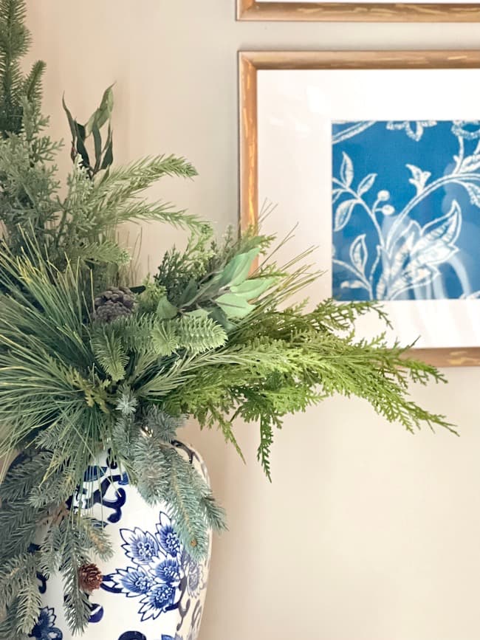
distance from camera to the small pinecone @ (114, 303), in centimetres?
117.7cm
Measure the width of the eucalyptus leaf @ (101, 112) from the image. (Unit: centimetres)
1.9cm
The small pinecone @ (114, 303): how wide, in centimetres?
4.7cm
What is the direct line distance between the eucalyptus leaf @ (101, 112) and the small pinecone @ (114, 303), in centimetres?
29.6cm
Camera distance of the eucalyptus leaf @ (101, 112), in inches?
53.1in
